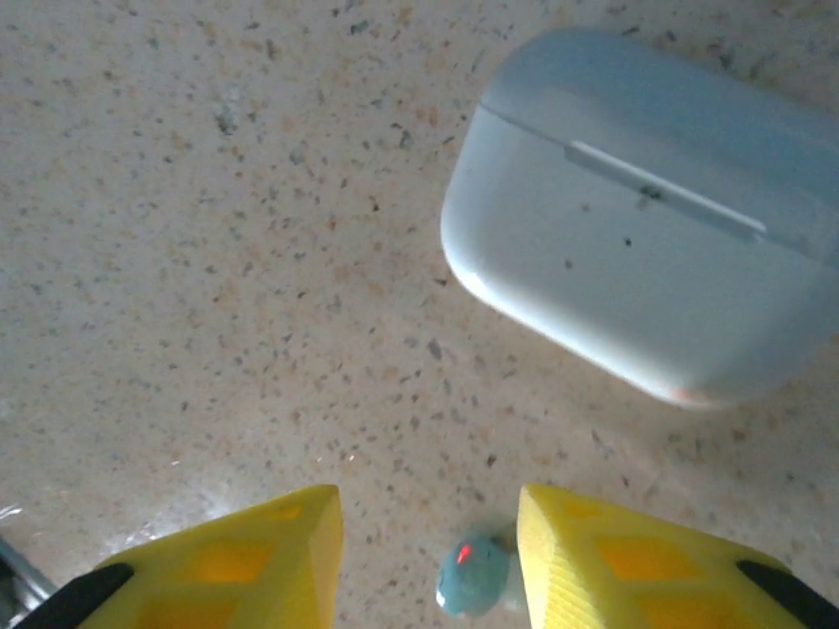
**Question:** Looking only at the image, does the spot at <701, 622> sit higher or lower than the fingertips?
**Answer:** lower

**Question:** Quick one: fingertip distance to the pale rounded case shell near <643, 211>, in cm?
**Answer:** 6.2

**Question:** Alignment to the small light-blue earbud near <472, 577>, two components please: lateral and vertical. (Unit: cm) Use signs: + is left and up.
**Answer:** [-1.1, -4.0]

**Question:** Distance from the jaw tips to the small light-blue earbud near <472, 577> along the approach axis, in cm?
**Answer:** 1.7

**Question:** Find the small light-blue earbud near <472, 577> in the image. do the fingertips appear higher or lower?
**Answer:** higher

